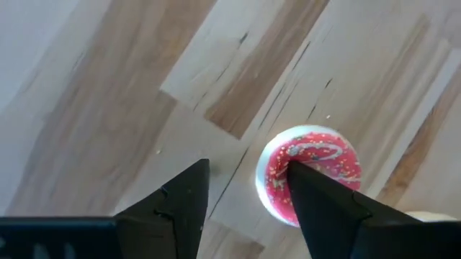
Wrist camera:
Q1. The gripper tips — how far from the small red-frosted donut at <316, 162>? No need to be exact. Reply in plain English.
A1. Around 1 inch, I'd say.

